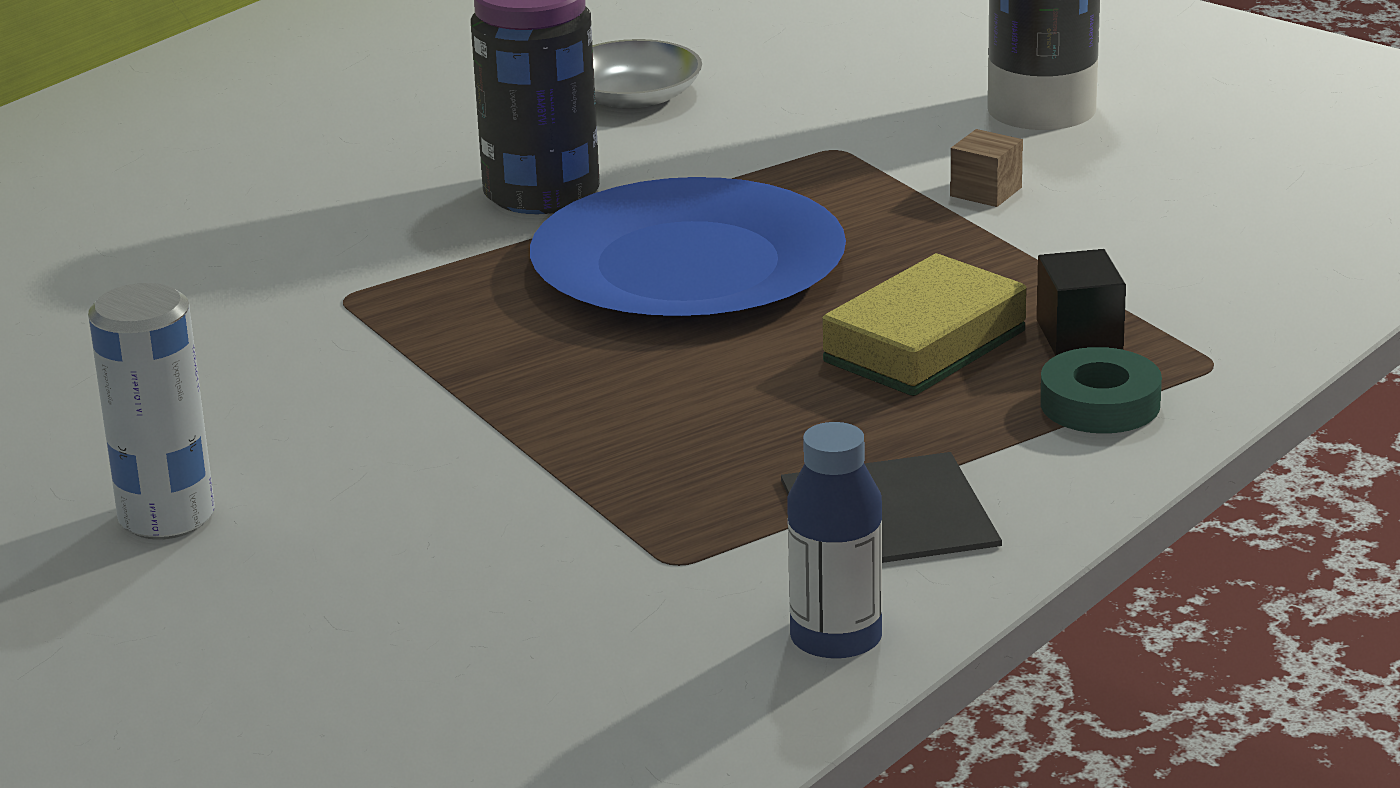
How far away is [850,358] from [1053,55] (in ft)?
1.26

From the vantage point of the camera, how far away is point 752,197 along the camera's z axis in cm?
197.8

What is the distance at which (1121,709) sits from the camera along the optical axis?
102.72 inches

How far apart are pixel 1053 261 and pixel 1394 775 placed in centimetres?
88.6

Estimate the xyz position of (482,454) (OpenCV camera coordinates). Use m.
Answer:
(-0.124, 0.034, 1.721)

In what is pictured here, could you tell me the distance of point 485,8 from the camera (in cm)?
193.9

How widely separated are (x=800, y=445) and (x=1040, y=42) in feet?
1.55

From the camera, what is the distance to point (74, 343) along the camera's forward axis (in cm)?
185.7

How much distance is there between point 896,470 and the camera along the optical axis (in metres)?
1.68

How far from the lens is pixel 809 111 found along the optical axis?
2.13 m

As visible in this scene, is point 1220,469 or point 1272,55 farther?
point 1272,55

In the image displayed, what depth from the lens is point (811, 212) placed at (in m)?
1.95

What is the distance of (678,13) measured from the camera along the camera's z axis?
2.31m

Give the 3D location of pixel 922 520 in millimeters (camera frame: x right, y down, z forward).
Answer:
(120, 68, 1633)

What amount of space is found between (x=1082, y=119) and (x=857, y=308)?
0.38 meters

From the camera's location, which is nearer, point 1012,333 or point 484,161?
point 1012,333

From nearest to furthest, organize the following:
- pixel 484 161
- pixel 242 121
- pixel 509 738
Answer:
pixel 509 738 < pixel 484 161 < pixel 242 121
